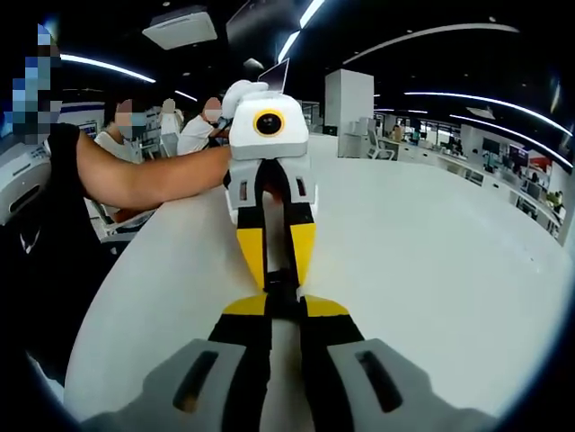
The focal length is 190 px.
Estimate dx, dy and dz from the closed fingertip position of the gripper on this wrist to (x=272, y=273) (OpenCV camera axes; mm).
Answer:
(-23, -6, 29)

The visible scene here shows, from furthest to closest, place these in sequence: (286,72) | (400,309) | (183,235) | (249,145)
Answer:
(286,72), (183,235), (249,145), (400,309)

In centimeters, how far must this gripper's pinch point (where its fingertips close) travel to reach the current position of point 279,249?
6.9

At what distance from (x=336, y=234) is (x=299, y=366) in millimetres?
156

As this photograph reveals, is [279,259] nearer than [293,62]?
Yes

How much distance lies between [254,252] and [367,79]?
5605 mm

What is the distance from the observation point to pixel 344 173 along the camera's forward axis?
1.568 ft

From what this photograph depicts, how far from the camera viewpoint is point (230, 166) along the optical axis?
18.6 centimetres

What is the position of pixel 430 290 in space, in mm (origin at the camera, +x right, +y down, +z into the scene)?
(132, 69, 126)

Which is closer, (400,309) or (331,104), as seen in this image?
(400,309)

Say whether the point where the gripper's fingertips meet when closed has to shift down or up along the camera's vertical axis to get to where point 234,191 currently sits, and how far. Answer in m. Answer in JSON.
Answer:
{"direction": "up", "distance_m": 0.077}

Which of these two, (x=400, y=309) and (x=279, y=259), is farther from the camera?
(x=279, y=259)

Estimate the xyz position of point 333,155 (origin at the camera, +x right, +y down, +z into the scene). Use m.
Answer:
(0.551, -0.694, 2.093)

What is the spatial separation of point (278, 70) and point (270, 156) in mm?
758

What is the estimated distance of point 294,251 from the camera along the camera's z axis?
0.487 ft

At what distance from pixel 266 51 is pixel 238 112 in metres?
4.778

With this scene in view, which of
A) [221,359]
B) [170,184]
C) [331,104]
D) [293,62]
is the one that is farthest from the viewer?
[331,104]

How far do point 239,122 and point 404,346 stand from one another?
0.222m

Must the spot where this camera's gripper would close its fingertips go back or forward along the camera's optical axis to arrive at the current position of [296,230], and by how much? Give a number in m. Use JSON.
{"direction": "forward", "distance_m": 0.027}

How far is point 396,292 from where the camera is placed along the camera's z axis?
5.19 inches

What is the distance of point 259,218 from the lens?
16.0 centimetres

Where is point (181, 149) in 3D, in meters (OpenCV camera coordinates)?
(-0.942, -0.579, 1.436)

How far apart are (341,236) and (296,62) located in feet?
17.359

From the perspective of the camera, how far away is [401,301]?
122 millimetres

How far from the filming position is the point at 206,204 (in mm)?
295

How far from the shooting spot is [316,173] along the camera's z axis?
0.470 meters

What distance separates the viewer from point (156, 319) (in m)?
0.103
